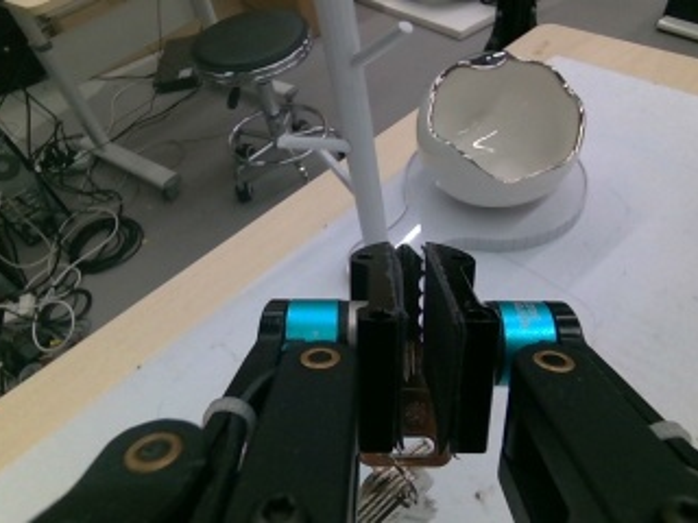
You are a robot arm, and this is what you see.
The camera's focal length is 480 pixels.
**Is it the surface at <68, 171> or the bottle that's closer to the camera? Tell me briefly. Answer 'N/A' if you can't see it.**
N/A

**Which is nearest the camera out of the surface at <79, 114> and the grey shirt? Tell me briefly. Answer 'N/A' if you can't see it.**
N/A

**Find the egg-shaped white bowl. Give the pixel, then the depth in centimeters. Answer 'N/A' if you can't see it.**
<504, 131>, 43 centimeters

